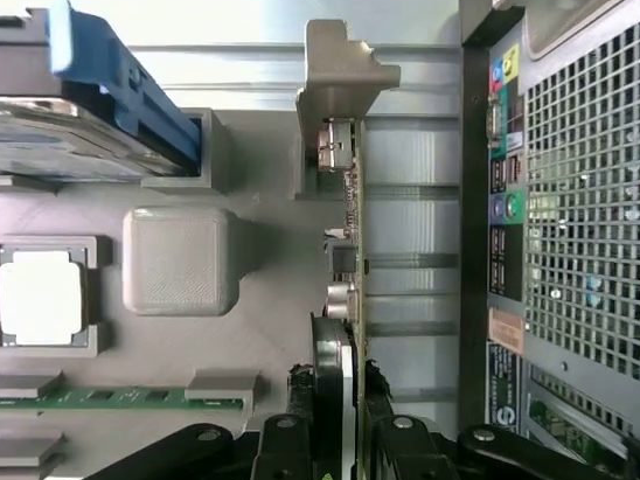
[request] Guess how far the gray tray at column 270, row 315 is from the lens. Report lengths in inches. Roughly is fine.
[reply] Its depth is about 10 in.
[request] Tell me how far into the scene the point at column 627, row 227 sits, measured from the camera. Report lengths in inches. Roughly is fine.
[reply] 6 in or so.
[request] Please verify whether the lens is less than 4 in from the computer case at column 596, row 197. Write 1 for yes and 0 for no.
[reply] 0
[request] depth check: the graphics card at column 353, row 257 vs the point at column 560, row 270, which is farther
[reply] My answer is the point at column 560, row 270.
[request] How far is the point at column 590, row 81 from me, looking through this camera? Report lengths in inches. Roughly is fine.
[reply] Roughly 7 in from the viewpoint.
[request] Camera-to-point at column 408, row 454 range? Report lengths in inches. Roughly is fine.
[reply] Close to 4 in.
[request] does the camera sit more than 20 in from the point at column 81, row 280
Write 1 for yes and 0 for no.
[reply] 0
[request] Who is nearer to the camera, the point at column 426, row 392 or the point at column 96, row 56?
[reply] The point at column 96, row 56, it seems.
